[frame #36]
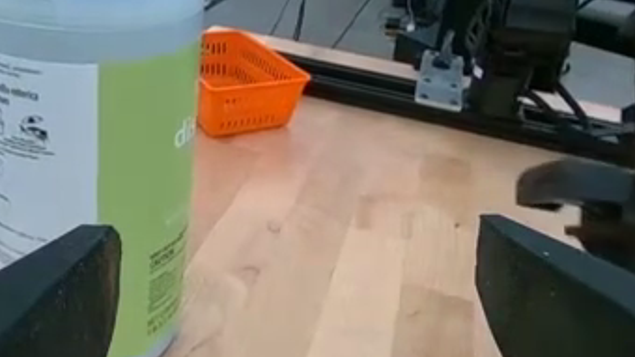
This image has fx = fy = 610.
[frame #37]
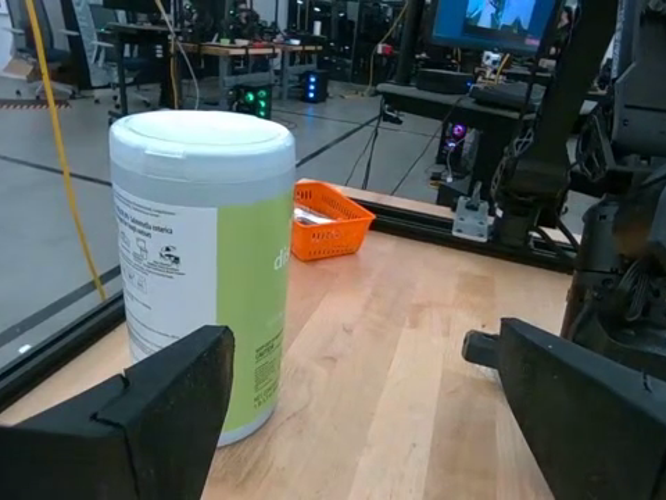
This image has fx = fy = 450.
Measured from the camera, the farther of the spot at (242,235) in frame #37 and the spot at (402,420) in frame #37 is the spot at (402,420) in frame #37.
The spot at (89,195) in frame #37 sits 282.7 centimeters from the camera.
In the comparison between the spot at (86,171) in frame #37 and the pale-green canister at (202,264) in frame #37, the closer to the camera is the pale-green canister at (202,264) in frame #37.
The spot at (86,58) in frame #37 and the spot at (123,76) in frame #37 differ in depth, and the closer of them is the spot at (123,76) in frame #37.
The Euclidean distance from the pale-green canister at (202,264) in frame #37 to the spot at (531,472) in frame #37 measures 27.8 centimeters.
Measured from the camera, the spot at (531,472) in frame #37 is 32.6 centimeters away.
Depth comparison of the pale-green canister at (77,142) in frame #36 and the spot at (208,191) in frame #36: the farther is the spot at (208,191) in frame #36.
